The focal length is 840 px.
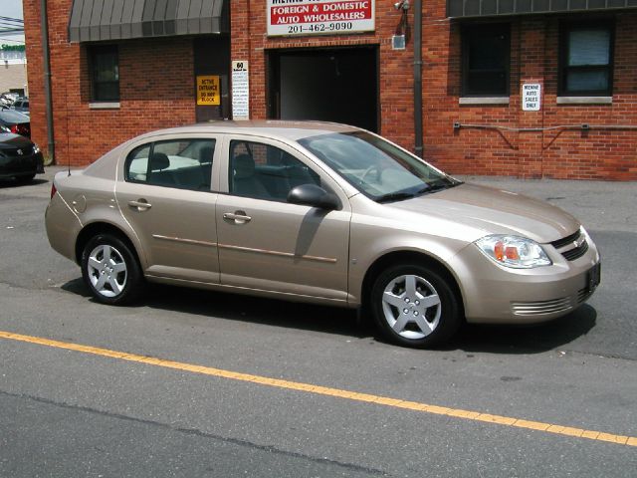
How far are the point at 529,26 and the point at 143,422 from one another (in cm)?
1224

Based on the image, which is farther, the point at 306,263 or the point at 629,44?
the point at 629,44

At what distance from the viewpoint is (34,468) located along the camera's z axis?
432cm

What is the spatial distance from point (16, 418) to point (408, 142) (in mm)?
12422

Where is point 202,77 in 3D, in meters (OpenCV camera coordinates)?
(-2.56, -3.57, 18.47)

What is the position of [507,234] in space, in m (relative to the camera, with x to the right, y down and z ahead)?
(1.34, -0.03, 5.95)

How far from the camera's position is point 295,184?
668 centimetres

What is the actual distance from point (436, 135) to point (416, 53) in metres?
1.62

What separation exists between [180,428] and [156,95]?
49.8ft

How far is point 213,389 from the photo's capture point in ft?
17.9

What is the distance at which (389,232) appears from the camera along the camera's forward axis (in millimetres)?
6145

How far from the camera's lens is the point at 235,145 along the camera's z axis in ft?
23.0

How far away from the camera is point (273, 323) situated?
7098mm

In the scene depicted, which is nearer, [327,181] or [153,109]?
[327,181]

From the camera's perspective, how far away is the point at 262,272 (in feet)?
22.2

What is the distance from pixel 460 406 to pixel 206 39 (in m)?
14.6

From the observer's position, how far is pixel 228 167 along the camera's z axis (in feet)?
22.9

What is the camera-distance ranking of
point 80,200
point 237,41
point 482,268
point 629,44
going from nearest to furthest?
1. point 482,268
2. point 80,200
3. point 629,44
4. point 237,41

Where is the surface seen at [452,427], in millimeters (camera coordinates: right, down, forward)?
(759, 1070, 4742)

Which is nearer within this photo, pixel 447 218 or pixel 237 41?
pixel 447 218

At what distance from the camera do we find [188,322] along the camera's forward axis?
23.6 feet

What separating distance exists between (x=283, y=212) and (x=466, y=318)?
166cm

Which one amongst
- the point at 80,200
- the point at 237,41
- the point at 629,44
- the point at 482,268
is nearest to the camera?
the point at 482,268
